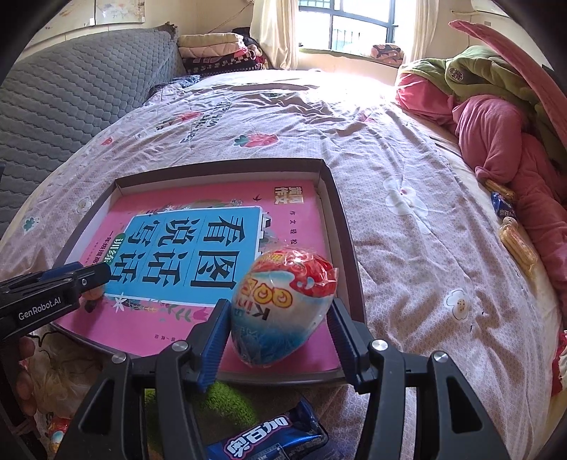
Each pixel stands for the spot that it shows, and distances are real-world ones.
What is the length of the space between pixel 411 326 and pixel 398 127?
46.9cm

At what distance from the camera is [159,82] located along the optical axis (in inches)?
35.34

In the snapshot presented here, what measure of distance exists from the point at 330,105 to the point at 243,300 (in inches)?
21.95

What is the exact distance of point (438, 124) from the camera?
51.4 cm

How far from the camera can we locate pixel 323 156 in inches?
12.01

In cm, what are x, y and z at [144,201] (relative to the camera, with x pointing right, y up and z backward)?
(-18.5, 6.2, -24.6)

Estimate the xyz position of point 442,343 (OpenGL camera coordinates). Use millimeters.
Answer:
(132, -78, -129)

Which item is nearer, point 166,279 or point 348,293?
point 348,293

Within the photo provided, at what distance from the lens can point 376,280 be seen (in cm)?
16.8

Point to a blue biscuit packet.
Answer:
(269, 439)

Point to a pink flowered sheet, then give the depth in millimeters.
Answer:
[408,248], 186 millimeters

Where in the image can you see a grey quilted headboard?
(71,96)

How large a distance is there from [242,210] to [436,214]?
236mm

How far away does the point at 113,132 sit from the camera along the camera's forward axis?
0.447 metres

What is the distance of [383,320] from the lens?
0.474 feet

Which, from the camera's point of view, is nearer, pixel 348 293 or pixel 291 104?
pixel 348 293

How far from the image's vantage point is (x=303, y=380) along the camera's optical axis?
92 millimetres

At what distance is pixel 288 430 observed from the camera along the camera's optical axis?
72mm

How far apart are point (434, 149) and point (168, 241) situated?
0.499 m

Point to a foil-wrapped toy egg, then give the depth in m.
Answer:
(280,311), 0.091 m

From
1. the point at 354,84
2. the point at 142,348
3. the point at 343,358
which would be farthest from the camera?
the point at 354,84
